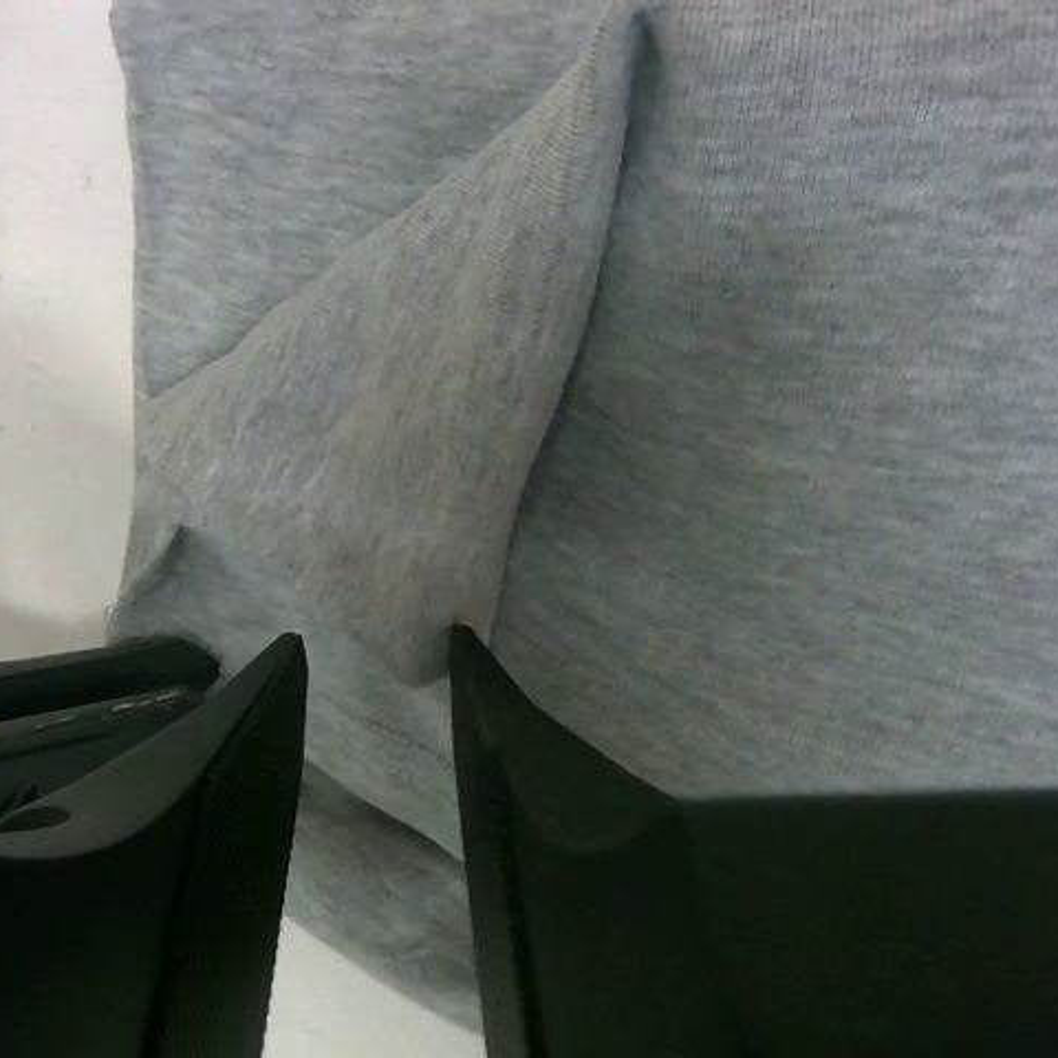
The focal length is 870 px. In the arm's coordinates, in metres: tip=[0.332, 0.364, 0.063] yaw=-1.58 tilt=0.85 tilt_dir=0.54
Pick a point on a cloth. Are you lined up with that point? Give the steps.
Cloth: at (653, 342)
Where the gripper would land if lowered straight down: (390, 642)
Offset right in the image ≈ 0.044 m
Offset up in the image ≈ 0.050 m
Image right, in the arm's axes = (cos(yaw), sin(yaw)) = (cos(-1.58), sin(-1.58)) = (-0.009, -1.000)
Image up, in the arm's axes = (-sin(yaw), cos(yaw)) = (1.000, -0.009)
Move = offset right × image right + offset up × image up = 0.044 × (-0.009, -1.000) + 0.050 × (1.000, -0.009) = (0.050, -0.044) m
New position = tip + move = (0.332, 0.364) + (0.050, -0.044) = (0.382, 0.320) m
Length of the move = √(0.050² + (-0.044)²) = 0.067 m
Lined up (within 0.02 m)? 0.067 ≥ 0.02, so no
